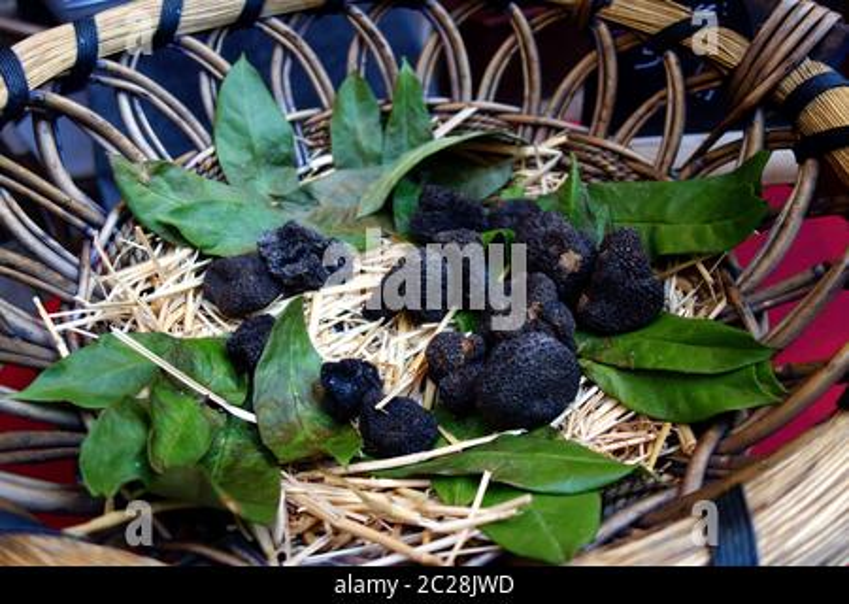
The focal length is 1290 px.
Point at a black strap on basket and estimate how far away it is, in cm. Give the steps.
Location: (734, 531)
Edge pixels: (732, 489), (736, 565)
Size in pixels = sqrt((736 - 732)^2 + (565 - 489)^2) = 76 px
True size ≈ 2.7 cm
Distance = focal length * true size / size in pixels = 1290 * 2.7 / 76 = 45.8 cm
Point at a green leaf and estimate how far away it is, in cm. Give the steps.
Location: (527, 465)
Edge pixels: (383, 472), (632, 469)
Size in pixels = sqrt((632 - 383)^2 + (472 - 469)^2) = 249 px
True size ≈ 10.2 cm
Distance = focal length * true size / size in pixels = 1290 * 10.2 / 249 = 52.8 cm
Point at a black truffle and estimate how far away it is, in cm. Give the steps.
Location: (621, 287)
Edge pixels: (612, 333), (632, 231)
Size in pixels = sqrt((632 - 612)^2 + (333 - 231)^2) = 104 px
True size ≈ 4.7 cm
Distance = focal length * true size / size in pixels = 1290 * 4.7 / 104 = 58.3 cm
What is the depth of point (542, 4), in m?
0.701
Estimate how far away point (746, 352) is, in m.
0.551
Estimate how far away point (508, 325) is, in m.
0.577
